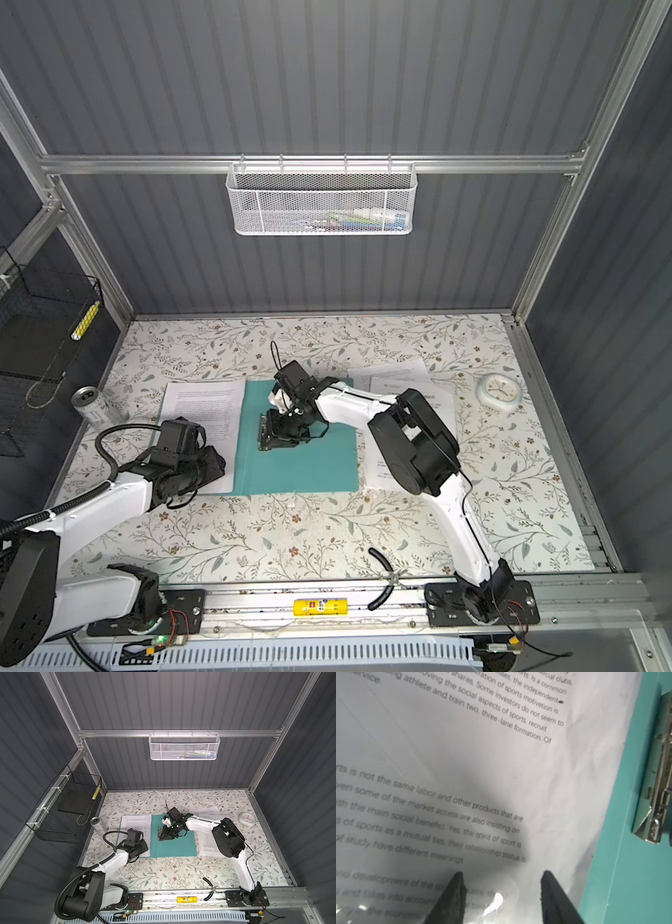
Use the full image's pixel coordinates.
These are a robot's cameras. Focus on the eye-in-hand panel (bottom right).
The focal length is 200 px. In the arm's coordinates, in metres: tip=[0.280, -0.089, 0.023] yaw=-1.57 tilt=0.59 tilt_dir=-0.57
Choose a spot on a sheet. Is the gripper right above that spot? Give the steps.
Sheet: at (401, 713)
Spot straight below the gripper: (492, 873)
Gap right in the picture ≈ -0.043 m
Gap up in the picture ≈ 0.073 m
Picture right, in the arm's axes = (cos(yaw), sin(yaw)) = (cos(-1.57), sin(-1.57)) = (0.001, -1.000)
Picture up, in the arm's axes = (-sin(yaw), cos(yaw)) = (1.000, 0.001)
Move = gap right × picture right + gap up × picture up = -0.043 × (0.001, -1.000) + 0.073 × (1.000, 0.001) = (0.073, 0.043) m
Goal = tip + move = (0.280, -0.089) + (0.073, 0.043) = (0.353, -0.046) m
Distance to move = √(0.073² + 0.043²) = 0.085 m
Lined up (within 0.02 m)? 0.085 ≥ 0.02, so no
